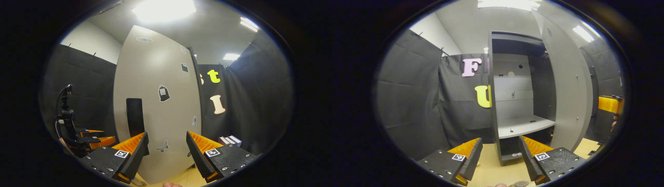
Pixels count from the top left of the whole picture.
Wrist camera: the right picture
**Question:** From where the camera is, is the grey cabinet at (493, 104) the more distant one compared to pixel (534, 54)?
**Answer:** no

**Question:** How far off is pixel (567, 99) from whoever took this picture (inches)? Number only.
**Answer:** 12.5

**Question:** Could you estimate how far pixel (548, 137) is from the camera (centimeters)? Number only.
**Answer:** 42.9

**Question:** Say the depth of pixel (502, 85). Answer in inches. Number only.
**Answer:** 26.0

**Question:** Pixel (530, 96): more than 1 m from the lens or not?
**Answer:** no

